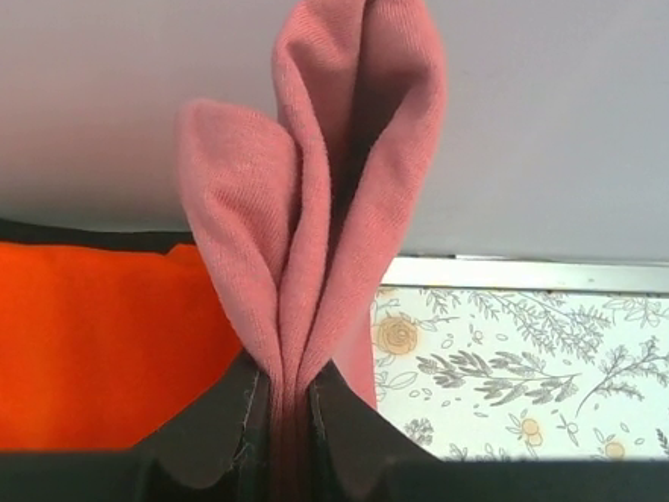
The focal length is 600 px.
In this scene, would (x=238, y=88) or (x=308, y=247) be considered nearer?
(x=308, y=247)

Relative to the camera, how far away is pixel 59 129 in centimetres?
28.9

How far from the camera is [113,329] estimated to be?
1.069 ft

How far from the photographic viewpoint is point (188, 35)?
0.239 meters

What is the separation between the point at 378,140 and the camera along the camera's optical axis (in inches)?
4.96

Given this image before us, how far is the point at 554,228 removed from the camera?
0.409 metres

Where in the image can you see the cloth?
(326, 169)

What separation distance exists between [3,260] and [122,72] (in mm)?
145

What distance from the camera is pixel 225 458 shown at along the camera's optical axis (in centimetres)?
7.3

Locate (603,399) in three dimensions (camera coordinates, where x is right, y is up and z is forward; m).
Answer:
(0.180, -0.100, 0.407)

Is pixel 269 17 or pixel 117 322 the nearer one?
pixel 269 17

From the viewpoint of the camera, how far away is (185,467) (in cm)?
6.9

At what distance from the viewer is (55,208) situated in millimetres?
354

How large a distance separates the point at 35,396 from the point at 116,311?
2.45 inches

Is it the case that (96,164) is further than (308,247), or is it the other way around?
(96,164)

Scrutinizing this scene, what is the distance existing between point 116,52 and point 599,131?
233 millimetres

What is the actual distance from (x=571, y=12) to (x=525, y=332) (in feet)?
0.783

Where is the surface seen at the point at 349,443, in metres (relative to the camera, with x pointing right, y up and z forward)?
(0.002, -0.026, 0.081)

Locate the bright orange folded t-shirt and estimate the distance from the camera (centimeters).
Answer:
[61,343], 31.8 centimeters
